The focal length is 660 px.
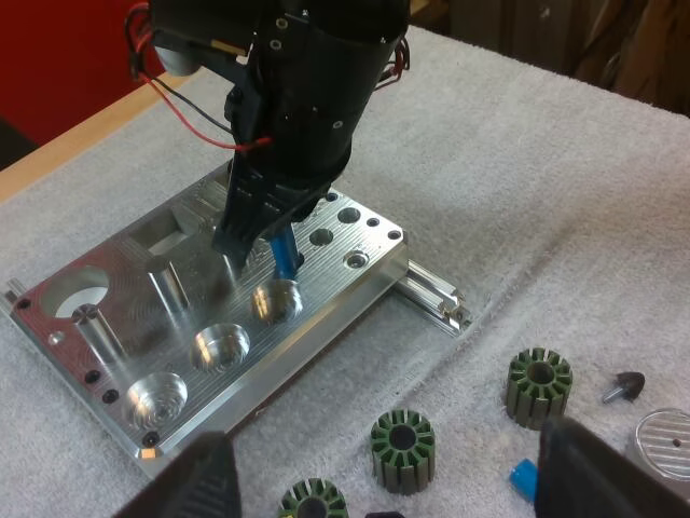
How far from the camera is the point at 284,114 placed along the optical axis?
0.315 m

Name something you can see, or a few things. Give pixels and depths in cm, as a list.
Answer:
- blue cylinder [283, 258]: 44.4 cm

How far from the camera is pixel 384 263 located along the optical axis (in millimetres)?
463

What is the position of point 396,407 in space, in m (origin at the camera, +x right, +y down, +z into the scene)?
(0.025, 0.091, 0.443)

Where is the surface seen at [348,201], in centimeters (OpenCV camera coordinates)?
(-0.7, -5.3, 49.8)

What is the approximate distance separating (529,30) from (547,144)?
2.634 ft

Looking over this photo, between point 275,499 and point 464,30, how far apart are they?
1.326 m

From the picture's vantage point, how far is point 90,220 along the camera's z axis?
586mm

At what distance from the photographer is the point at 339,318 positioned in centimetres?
45.2

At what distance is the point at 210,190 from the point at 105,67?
612 millimetres

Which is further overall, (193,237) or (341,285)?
(193,237)

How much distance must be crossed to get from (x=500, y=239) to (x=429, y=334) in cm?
11.2

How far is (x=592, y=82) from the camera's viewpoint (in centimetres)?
120.1

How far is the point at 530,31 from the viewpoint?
4.301ft

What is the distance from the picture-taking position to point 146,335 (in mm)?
434

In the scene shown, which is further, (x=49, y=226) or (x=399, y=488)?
(x=49, y=226)

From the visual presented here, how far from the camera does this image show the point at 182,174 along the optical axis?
62.1cm

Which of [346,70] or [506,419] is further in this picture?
[506,419]
